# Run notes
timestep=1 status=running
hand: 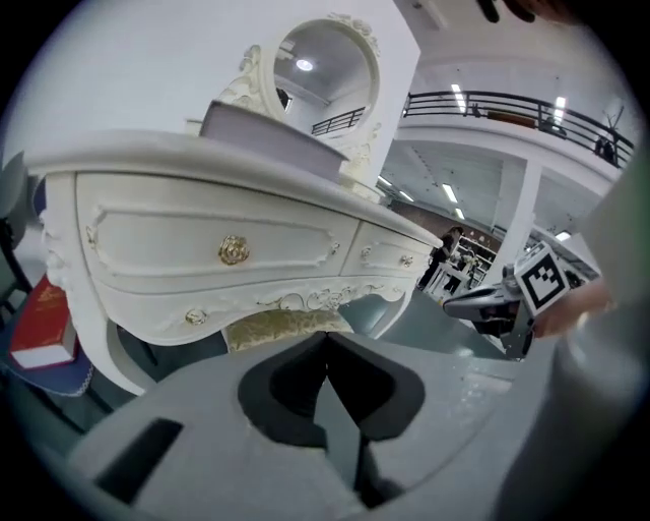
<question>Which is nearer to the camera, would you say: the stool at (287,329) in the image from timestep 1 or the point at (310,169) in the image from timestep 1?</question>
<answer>The point at (310,169) in the image from timestep 1.</answer>
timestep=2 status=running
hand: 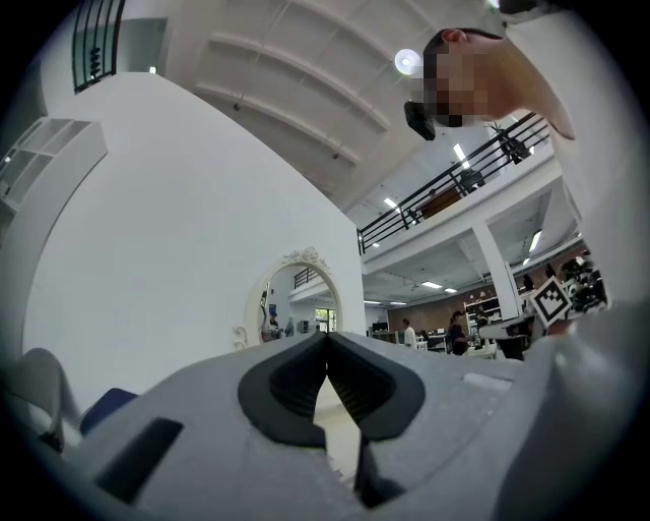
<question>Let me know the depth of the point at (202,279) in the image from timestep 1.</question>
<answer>Approx. 5.6 in.</answer>
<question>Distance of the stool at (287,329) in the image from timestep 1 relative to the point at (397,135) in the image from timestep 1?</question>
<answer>Approx. 145.3 in.</answer>
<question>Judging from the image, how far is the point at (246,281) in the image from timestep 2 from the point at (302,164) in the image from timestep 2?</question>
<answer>Approx. 200.4 in.</answer>
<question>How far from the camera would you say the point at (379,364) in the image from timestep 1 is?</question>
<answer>Approx. 2.5 in.</answer>
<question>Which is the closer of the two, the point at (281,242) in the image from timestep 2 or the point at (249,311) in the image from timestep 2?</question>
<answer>The point at (249,311) in the image from timestep 2.</answer>
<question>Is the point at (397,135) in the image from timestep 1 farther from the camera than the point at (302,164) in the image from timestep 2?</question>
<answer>No.</answer>
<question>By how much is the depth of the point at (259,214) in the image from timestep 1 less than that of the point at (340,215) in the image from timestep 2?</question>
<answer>44.3 in.</answer>
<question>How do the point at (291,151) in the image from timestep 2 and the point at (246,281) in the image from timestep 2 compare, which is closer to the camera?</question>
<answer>The point at (246,281) in the image from timestep 2.</answer>
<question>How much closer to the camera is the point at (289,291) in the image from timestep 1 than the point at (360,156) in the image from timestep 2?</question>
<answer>162.7 in.</answer>
